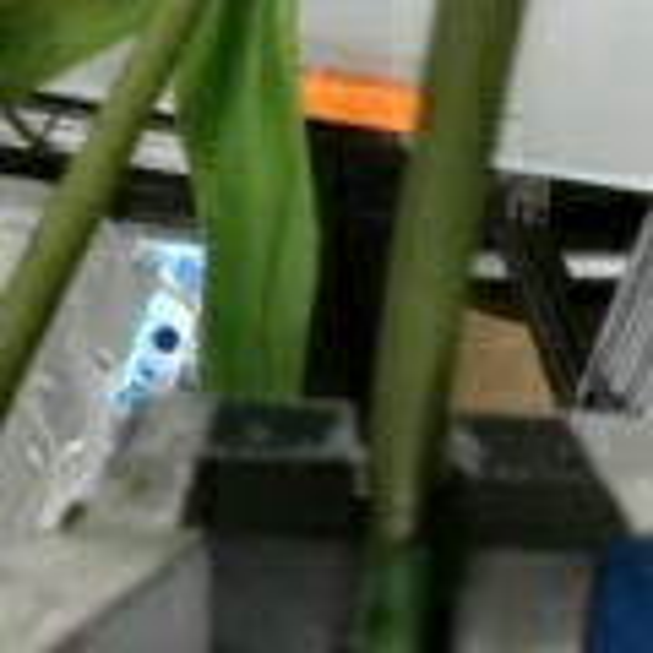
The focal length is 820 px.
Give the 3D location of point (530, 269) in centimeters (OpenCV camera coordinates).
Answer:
(21.0, -9.8, 97.6)

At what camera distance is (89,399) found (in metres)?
0.394

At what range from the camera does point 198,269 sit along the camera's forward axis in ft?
1.547

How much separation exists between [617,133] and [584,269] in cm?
83.9

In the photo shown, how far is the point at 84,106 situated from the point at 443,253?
119.4 centimetres

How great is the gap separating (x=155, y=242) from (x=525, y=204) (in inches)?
29.18

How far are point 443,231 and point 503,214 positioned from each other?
1.083 metres

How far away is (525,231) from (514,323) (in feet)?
0.491

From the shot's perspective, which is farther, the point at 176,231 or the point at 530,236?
the point at 530,236

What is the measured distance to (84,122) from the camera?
1.141m

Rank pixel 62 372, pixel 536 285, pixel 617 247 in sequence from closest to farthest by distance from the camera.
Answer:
pixel 62 372 < pixel 536 285 < pixel 617 247

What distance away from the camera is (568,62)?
1.023 feet

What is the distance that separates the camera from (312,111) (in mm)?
304

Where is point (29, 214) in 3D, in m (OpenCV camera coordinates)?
(-0.163, -0.069, 0.420)

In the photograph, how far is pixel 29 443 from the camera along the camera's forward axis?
0.355m

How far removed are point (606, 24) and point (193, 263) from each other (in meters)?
0.257

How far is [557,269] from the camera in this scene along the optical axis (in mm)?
974

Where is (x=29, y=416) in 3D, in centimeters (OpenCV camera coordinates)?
(-13.6, 2.7, 35.1)

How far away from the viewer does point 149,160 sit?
1167mm

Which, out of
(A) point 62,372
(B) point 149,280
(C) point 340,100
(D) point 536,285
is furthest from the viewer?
(D) point 536,285

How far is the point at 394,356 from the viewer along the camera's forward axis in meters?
0.083

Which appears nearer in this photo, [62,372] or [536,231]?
[62,372]
